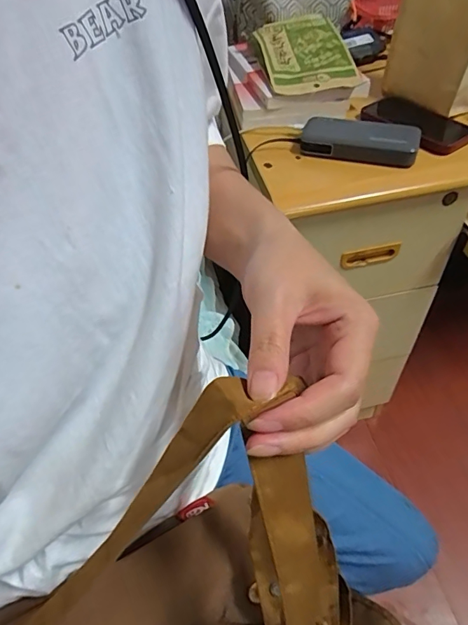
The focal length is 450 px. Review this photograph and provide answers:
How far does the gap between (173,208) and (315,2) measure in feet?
2.738

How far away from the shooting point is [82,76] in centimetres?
20.0

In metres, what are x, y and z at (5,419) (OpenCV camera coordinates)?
(-0.110, 0.051, 0.216)

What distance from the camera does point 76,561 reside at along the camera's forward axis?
333 mm

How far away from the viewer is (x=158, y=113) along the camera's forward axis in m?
0.227

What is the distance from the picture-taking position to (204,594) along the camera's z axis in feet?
1.176

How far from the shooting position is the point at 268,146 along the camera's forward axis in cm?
70.7

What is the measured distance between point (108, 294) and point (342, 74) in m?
0.642

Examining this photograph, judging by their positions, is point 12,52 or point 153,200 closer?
point 12,52

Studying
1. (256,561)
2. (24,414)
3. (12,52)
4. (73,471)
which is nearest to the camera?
(12,52)

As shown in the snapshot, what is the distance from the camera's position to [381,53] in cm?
89.2

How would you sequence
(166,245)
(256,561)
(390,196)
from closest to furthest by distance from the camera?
(166,245), (256,561), (390,196)

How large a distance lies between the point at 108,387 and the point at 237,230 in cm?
13.4

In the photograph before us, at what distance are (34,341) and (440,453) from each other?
1.131m

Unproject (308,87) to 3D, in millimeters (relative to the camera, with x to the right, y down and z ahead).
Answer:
(117, -355, 706)

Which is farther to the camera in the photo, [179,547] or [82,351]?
[179,547]

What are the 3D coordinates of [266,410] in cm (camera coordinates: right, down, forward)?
(1.4, 4.4, 20.1)

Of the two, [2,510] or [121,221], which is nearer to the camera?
[121,221]

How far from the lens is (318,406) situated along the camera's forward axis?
0.659 ft

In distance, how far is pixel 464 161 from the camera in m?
0.656

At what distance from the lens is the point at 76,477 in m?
0.283

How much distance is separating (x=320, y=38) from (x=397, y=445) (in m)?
0.906

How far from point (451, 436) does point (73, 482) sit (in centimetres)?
108.2
